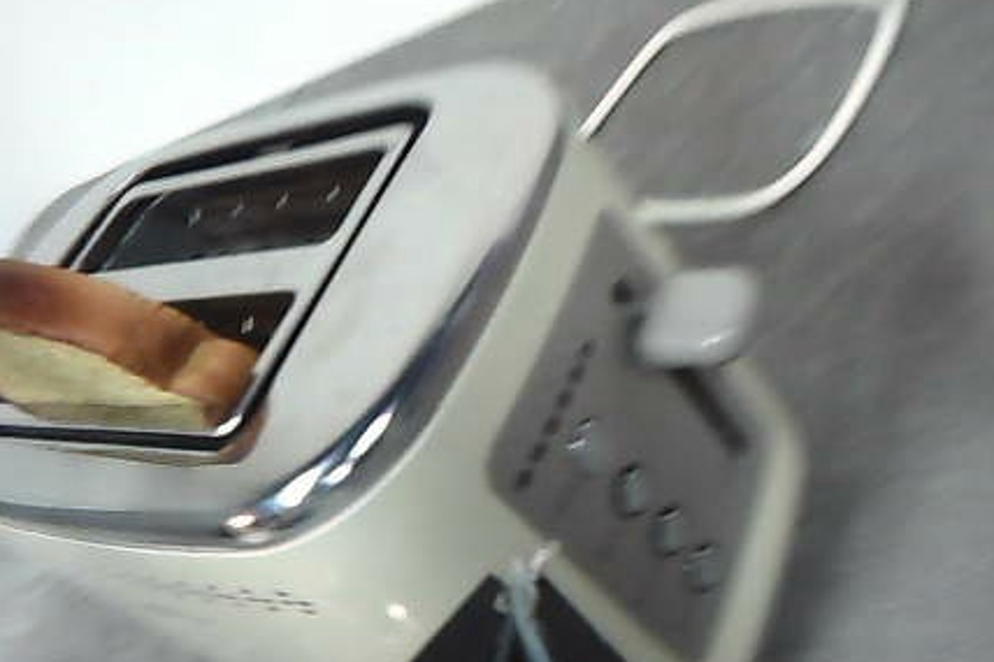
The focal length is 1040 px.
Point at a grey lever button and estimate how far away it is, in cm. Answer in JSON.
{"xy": [697, 319], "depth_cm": 25.6}
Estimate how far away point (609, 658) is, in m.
0.11
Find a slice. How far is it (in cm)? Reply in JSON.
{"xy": [68, 347], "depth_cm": 22.2}
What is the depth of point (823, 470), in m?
0.36
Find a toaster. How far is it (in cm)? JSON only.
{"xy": [498, 372], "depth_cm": 23.1}
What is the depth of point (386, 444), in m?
0.22
